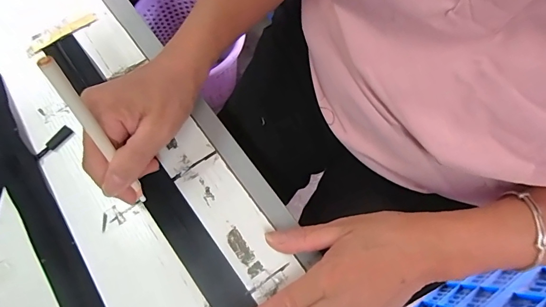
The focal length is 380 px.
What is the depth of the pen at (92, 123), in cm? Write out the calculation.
Opposite edges: (42, 57), (145, 199)
Actual span across the line of sight ≈ 12.3 cm
Apparent span = √((145 − 42)² + (199 − 57)²) = 175 px
Depth = focal length × actual span / apparent span = 380 × 12.3 / 175 = 26.7 cm
